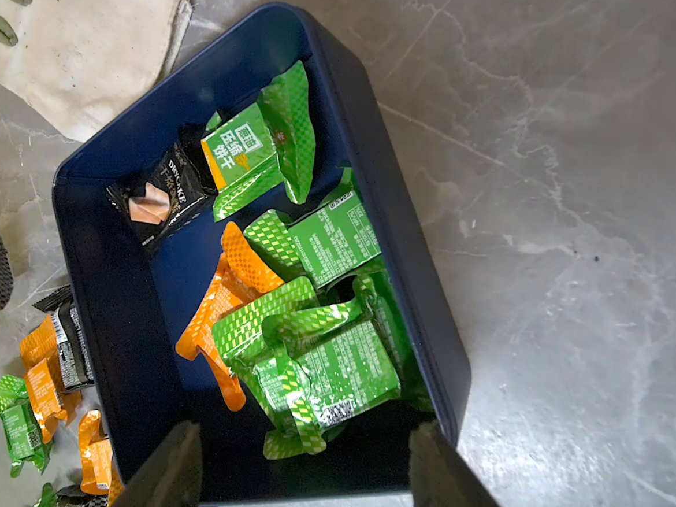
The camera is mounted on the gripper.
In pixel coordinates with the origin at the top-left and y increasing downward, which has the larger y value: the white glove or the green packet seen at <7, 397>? The green packet.
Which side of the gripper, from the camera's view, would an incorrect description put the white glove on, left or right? Right.
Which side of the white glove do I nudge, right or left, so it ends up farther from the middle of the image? Right.
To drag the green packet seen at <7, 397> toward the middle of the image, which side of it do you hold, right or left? Right.
